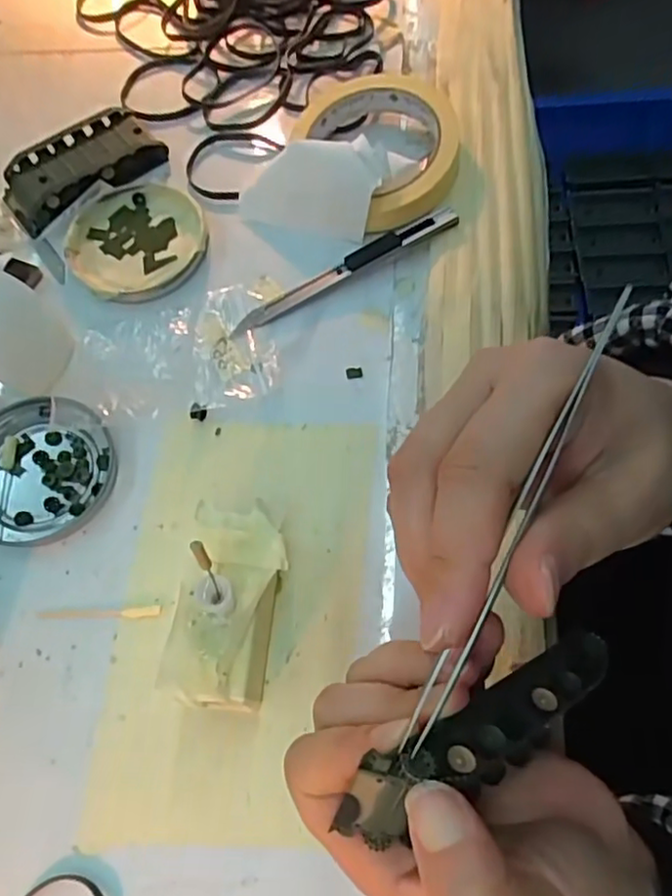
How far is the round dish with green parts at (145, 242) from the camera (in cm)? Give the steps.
Opposite edges: (65, 242), (208, 242)
Actual size across the line of sight ≈ 8.4 cm
Apparent size = 208 − 65 = 143 px
Focal length ≈ 630 px
Distance = focal length × actual size / apparent size = 630 × 8.4 / 143 = 37.0 cm
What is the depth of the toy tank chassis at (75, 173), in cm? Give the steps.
Opposite edges: (8, 211), (148, 131)
Actual size across the line of sight ≈ 9.9 cm
Apparent size = √((148 − 8)² + (211 − 131)²) = 161 px
Distance = focal length × actual size / apparent size = 630 × 9.9 / 161 = 38.7 cm
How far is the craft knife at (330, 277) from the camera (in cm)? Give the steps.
Opposite edges: (227, 336), (457, 213)
Actual size across the line of sight ≈ 14.4 cm
Apparent size = √((457 − 227)² + (336 − 213)²) = 261 px
Distance = focal length × actual size / apparent size = 630 × 14.4 / 261 = 34.8 cm
